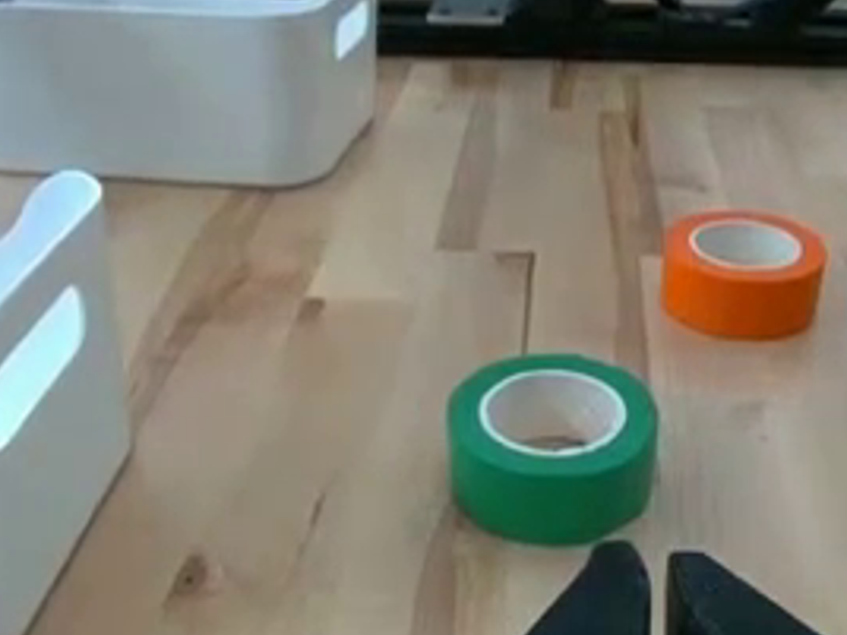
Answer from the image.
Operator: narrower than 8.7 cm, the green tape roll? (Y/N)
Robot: Y
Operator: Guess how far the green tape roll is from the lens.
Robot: 31.7 cm
